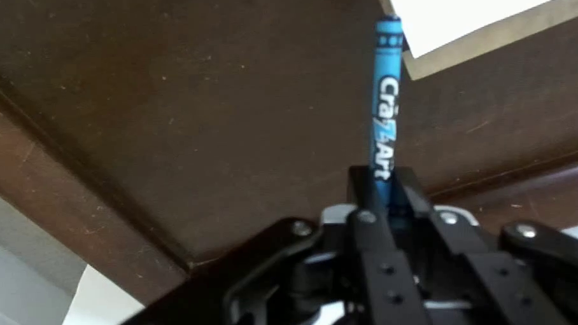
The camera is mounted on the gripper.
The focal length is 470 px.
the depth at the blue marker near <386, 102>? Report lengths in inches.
5.9 inches
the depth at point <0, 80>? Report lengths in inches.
9.8 inches
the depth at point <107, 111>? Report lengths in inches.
10.3 inches
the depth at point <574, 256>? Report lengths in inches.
4.3 inches
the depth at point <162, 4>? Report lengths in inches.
8.6 inches
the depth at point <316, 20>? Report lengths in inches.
8.8 inches
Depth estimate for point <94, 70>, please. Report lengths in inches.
9.6 inches
